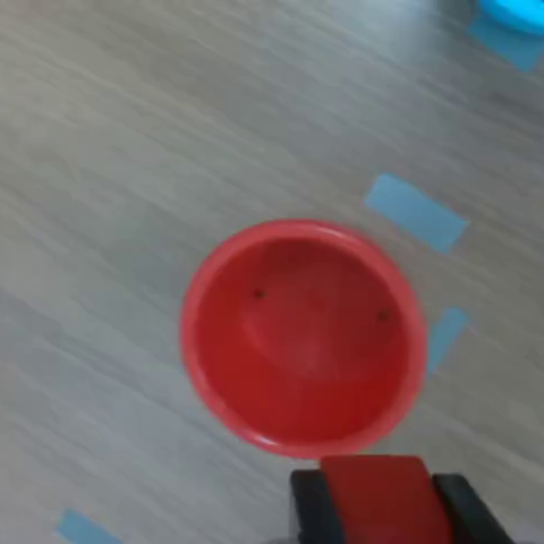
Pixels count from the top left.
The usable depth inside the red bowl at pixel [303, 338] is 0.068 m.
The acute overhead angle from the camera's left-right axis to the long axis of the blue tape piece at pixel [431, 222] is 33°.
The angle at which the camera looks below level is 73°.
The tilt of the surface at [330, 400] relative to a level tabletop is 88°.
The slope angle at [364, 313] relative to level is 12°.
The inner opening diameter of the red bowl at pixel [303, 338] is 0.086 m.
